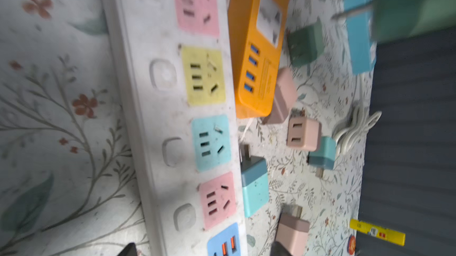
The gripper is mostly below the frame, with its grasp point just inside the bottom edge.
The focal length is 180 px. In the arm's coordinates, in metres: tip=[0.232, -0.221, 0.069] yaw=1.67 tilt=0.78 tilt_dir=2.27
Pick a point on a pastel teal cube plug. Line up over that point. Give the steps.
Pastel teal cube plug: pixel (253, 165)
Where the gripper would land: (178, 232)
Offset right in the image ≈ 0.086 m
Offset up in the image ≈ 0.032 m
Image right, in the arm's axes = (cos(yaw), sin(yaw)) = (cos(1.67), sin(1.67)) = (-0.099, 0.995)
Image up, in the arm's axes = (-sin(yaw), cos(yaw)) = (-0.995, -0.099)
Move = offset right * image right + offset up * image up = 0.086 * (-0.099, 0.995) + 0.032 * (-0.995, -0.099) = (-0.040, 0.082) m
Goal = tip + move = (0.232, -0.221) + (-0.040, 0.082) = (0.192, -0.139) m
Length of the move = sqrt((-0.040)^2 + 0.082^2) = 0.091 m
Lined up before the move (within 0.02 m)? 0.091 >= 0.02, so no
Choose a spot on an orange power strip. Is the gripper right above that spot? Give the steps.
Orange power strip: pixel (258, 10)
Where the gripper would land: (178, 232)
Offset right in the image ≈ 0.077 m
Offset up in the image ≈ 0.157 m
Image right, in the arm's axes = (cos(yaw), sin(yaw)) = (cos(1.67), sin(1.67)) = (-0.099, 0.995)
Image up, in the arm's axes = (-sin(yaw), cos(yaw)) = (-0.995, -0.099)
Move = offset right * image right + offset up * image up = 0.077 * (-0.099, 0.995) + 0.157 * (-0.995, -0.099) = (-0.164, 0.061) m
Goal = tip + move = (0.232, -0.221) + (-0.164, 0.061) = (0.068, -0.160) m
Length of the move = sqrt((-0.164)^2 + 0.061^2) = 0.175 m
Lined up (within 0.02 m)? 0.175 >= 0.02, so no
